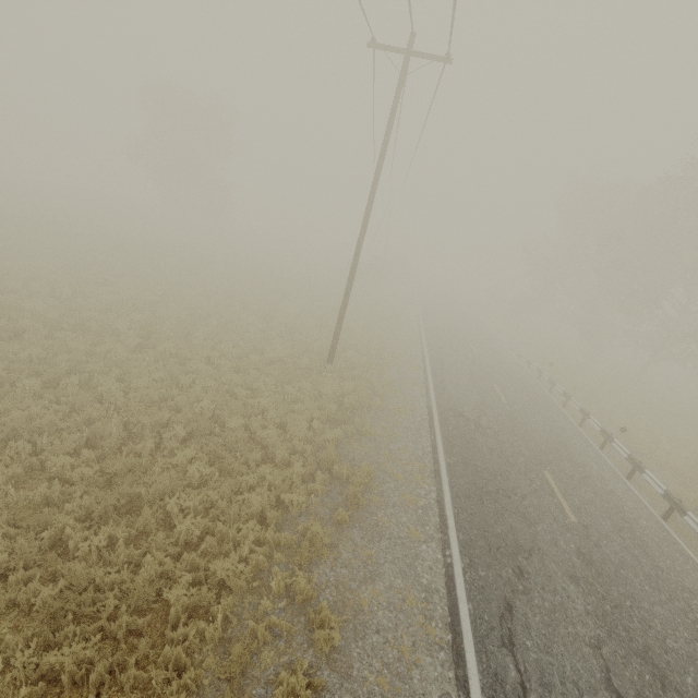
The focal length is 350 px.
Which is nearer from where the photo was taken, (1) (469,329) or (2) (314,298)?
(2) (314,298)

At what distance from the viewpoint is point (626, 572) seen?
8.41 metres

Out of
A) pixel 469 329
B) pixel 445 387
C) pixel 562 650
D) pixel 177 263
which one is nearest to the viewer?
pixel 562 650

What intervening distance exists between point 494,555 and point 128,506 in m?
7.91

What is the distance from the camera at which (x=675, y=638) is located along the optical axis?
7.05 m

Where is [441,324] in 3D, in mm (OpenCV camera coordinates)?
(7786, -2073, 29484)

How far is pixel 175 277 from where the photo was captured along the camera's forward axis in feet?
70.2

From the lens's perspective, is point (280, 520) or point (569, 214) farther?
point (569, 214)

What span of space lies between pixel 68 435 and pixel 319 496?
5.88m

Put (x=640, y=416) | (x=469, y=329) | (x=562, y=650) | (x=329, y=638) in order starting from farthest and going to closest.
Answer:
1. (x=469, y=329)
2. (x=640, y=416)
3. (x=562, y=650)
4. (x=329, y=638)

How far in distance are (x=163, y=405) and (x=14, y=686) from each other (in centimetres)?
632

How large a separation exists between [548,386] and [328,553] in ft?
65.1

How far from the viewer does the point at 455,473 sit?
10.4 metres

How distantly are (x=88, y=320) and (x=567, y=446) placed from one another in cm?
1933

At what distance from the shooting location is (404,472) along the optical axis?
33.2ft

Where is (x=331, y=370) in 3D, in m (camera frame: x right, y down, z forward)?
(-0.81, 0.95, 15.66)

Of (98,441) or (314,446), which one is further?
(314,446)

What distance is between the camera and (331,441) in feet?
33.0
